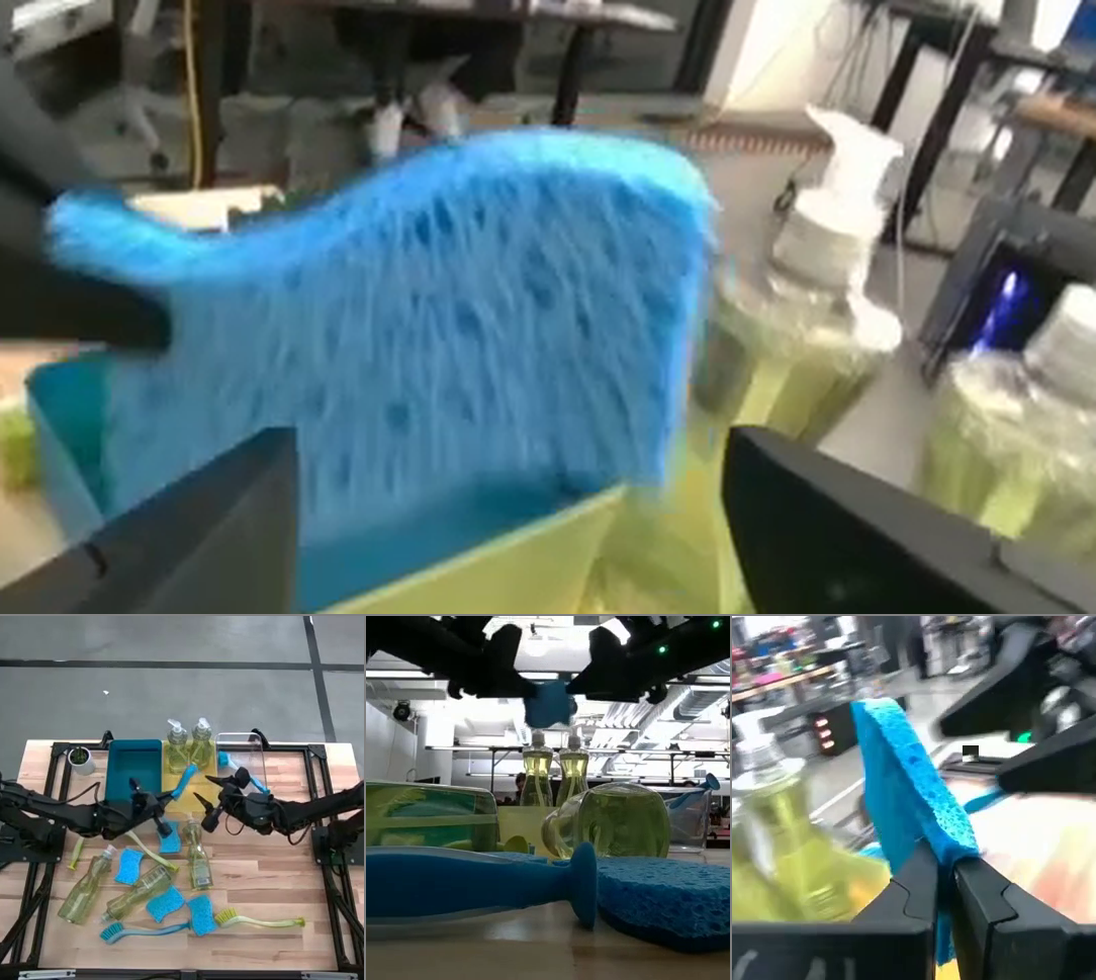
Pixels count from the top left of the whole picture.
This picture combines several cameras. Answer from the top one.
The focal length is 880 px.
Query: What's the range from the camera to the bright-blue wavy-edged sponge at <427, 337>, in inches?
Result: 4.7 in
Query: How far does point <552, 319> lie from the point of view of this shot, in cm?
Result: 11.9 cm
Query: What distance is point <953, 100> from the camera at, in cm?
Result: 329.5 cm
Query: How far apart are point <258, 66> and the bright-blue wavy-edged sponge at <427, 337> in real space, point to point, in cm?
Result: 362.6 cm
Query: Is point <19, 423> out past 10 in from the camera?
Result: yes
